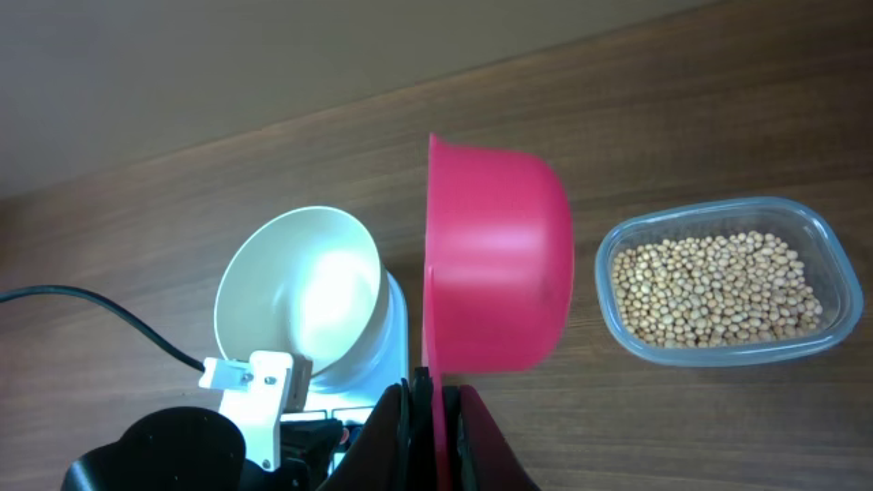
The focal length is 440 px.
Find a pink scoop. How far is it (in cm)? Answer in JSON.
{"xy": [498, 254], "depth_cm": 11.6}
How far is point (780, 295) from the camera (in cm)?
32.6
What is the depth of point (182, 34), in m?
0.518
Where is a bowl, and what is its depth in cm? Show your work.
Position in the image: (780, 217)
Edges: (718, 202), (738, 365)
Span in the image = sqrt((738 - 718)**2 + (365 - 202)**2) = 164 px
Real span ~ 12.2 cm
Depth = focal length * real span / span in the image = 440 * 12.2 / 164 = 32.7 cm
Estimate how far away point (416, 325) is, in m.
0.453
